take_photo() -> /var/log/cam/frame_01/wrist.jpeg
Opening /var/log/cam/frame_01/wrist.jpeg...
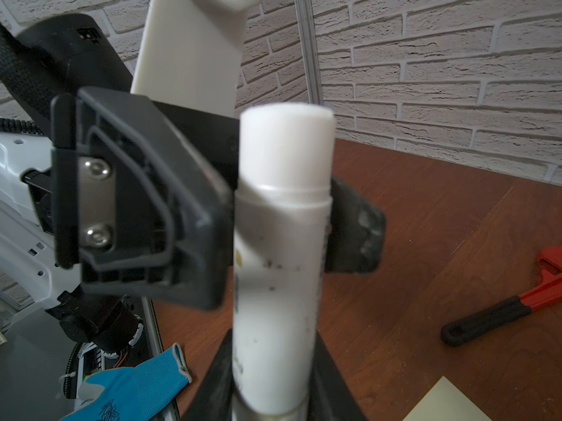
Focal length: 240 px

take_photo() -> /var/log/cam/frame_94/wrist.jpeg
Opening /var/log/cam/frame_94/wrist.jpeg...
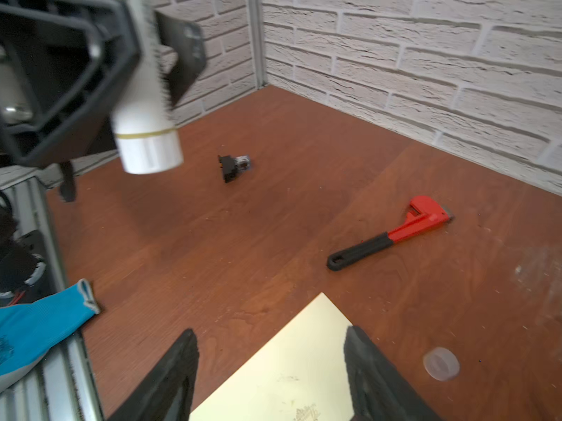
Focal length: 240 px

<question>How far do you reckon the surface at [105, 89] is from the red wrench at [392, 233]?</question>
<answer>Approx. 15.7 in.</answer>
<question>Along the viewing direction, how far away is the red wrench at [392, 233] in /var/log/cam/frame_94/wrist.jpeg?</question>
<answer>Approx. 15.3 in.</answer>
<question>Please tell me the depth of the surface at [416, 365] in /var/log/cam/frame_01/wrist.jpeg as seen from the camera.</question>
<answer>Approx. 11.8 in.</answer>
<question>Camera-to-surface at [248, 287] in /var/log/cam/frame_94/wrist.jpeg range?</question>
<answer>Approx. 13.9 in.</answer>
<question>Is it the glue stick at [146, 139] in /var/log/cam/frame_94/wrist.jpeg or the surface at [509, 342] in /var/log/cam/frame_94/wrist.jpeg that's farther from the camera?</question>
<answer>The surface at [509, 342] in /var/log/cam/frame_94/wrist.jpeg.</answer>
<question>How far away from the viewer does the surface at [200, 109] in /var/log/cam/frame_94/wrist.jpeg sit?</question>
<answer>Approx. 30.8 in.</answer>
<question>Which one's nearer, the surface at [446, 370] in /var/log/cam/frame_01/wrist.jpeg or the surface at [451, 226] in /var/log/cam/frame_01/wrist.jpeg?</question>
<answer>The surface at [446, 370] in /var/log/cam/frame_01/wrist.jpeg.</answer>
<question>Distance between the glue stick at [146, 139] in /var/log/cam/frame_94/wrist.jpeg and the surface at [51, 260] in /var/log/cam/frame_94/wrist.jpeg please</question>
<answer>Approx. 18.4 in.</answer>
